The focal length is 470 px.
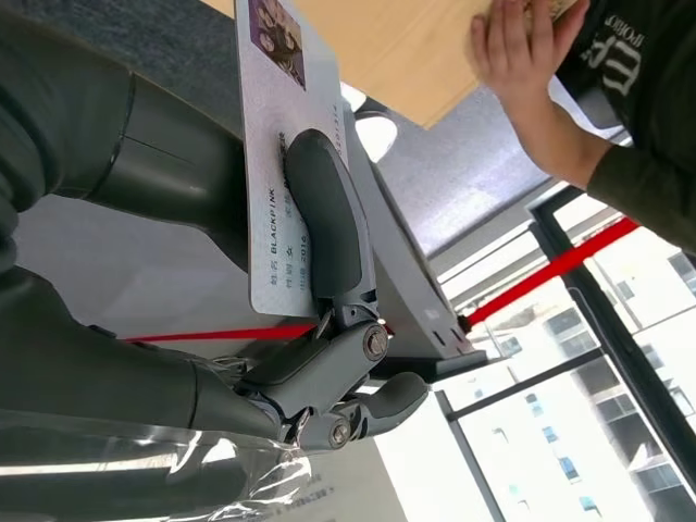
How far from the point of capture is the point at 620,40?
72.6 centimetres

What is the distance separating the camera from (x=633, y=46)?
0.71 metres

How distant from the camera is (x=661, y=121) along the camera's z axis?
686 mm

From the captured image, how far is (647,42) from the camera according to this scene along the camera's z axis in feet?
2.29

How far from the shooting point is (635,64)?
71.6cm

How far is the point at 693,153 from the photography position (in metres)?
0.66

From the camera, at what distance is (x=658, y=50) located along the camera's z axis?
0.68 metres

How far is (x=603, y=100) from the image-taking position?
80.7cm

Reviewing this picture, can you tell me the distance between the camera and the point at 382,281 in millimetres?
1260
